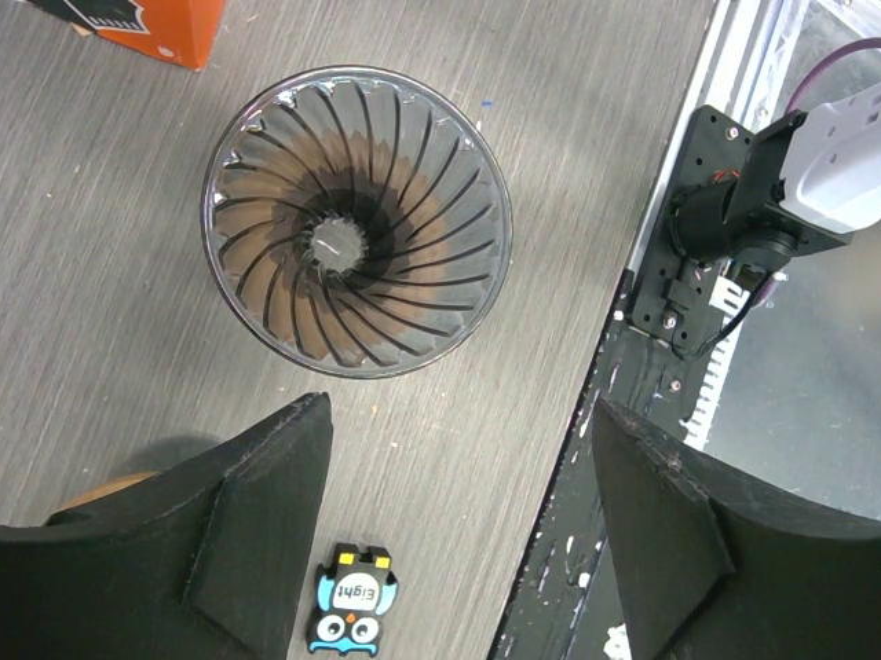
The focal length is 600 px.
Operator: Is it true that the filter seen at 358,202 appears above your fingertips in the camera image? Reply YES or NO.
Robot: YES
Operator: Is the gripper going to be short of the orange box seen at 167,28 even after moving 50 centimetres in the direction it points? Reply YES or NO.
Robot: NO
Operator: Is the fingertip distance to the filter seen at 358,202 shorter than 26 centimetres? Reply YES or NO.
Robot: YES
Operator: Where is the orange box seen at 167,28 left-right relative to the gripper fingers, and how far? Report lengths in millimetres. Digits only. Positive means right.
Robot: -161
